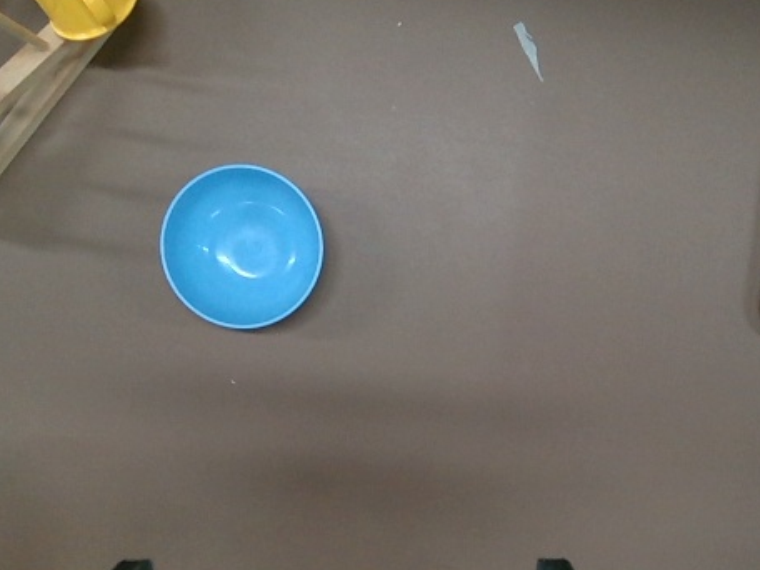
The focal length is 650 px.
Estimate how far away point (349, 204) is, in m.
0.579
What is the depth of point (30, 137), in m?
0.574
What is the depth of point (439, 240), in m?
0.582
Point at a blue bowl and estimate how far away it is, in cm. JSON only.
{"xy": [240, 229], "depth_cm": 56.6}
